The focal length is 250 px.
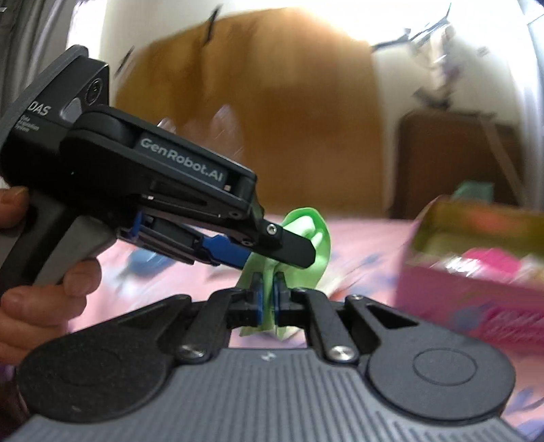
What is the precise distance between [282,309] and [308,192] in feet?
1.704

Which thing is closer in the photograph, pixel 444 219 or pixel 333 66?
pixel 444 219

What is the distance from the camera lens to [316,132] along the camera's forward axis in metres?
0.542

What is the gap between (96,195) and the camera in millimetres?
108

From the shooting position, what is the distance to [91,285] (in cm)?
10.7

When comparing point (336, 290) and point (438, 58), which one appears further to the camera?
point (438, 58)

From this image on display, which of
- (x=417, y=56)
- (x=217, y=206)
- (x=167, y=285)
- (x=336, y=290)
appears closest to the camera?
(x=217, y=206)

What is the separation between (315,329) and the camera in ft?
0.223

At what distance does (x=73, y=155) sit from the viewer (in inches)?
3.28

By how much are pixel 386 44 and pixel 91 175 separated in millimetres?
626

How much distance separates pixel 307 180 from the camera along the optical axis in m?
0.585

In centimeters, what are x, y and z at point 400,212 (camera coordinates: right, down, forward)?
(29.9, -1.9, 53.5)

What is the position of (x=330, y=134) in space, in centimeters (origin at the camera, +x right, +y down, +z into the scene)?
(13.0, -19.3, 53.4)

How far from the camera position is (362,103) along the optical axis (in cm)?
48.9

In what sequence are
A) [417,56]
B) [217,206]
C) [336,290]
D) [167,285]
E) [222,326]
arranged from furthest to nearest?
[417,56] → [167,285] → [336,290] → [217,206] → [222,326]

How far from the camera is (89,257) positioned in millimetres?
110

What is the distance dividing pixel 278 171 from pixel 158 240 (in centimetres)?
46.0

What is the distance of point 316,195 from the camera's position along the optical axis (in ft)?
1.941

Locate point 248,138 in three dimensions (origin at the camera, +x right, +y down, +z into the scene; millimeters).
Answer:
(-58, -202, 594)

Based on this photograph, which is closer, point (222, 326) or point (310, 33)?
point (222, 326)

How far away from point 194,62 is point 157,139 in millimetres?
646

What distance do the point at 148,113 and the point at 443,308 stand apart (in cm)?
81.5
